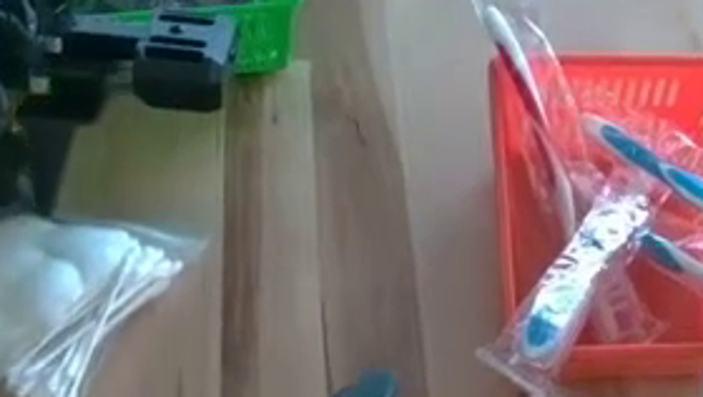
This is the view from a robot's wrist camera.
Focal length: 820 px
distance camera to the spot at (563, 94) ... 35.0 centimetres.
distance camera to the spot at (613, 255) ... 31.0 centimetres.
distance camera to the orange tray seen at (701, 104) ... 37.1 centimetres.
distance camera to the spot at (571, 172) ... 35.3 centimetres.
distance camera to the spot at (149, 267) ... 38.5 centimetres.
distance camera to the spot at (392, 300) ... 37.1 centimetres.
